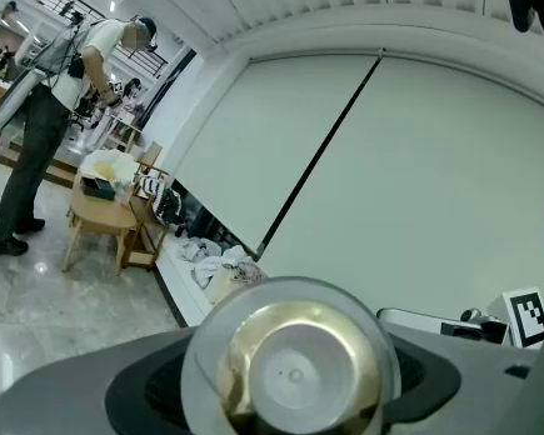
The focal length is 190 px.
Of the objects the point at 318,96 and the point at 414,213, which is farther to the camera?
the point at 318,96

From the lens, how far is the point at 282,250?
3.684 ft

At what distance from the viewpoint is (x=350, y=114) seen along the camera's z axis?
1.130 metres

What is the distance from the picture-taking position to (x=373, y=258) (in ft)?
2.709

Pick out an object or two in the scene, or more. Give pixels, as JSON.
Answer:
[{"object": "small container", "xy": [295, 374]}]

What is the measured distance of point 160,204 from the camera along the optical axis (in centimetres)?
136.7

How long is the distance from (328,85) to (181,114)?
1891mm

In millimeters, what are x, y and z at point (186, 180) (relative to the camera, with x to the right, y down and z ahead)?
(-935, -413, 2012)

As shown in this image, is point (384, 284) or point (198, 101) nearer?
point (384, 284)

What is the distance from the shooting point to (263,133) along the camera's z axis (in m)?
1.535

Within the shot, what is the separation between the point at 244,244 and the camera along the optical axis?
1.293 m

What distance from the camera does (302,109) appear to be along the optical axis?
137.9 centimetres

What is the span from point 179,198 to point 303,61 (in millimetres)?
1739

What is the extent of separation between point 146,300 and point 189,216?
937 mm

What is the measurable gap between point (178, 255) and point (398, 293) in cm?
145.8

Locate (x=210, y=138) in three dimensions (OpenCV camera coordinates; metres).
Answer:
(-0.680, -0.879, 2.005)

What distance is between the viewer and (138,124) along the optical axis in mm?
5125

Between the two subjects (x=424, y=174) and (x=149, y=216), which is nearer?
(x=424, y=174)
